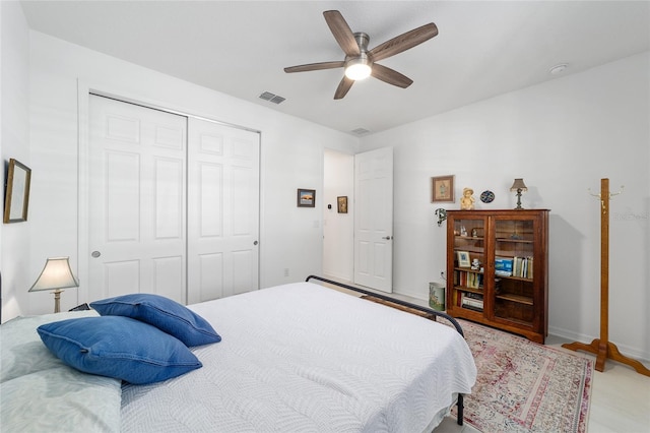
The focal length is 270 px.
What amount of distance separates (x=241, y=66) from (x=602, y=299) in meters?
3.93

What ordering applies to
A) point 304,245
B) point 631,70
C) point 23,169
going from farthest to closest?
point 304,245
point 631,70
point 23,169

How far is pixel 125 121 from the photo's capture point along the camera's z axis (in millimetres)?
2617

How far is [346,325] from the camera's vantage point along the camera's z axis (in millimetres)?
1587

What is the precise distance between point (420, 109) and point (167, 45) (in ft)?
9.67

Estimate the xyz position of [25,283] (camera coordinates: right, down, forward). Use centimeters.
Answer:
(-230, 51, 205)

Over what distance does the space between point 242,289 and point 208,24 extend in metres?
2.78

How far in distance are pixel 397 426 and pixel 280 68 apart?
114 inches

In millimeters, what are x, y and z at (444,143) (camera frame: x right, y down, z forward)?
(1665, -1013, 3729)

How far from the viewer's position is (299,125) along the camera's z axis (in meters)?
3.98

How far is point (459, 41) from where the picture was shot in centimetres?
219

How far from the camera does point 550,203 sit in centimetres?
287

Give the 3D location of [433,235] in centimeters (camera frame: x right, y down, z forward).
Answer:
(155, 27, 384)

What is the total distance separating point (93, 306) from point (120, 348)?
1.74ft

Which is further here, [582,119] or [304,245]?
[304,245]

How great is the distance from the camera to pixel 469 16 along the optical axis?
1934mm

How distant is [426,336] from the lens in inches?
56.8

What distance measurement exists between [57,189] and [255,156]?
196 centimetres

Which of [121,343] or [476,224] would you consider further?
[476,224]

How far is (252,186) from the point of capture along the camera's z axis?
354 cm

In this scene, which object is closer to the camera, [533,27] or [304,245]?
[533,27]

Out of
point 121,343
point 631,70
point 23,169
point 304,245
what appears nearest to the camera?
point 121,343

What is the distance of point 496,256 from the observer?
9.73 feet
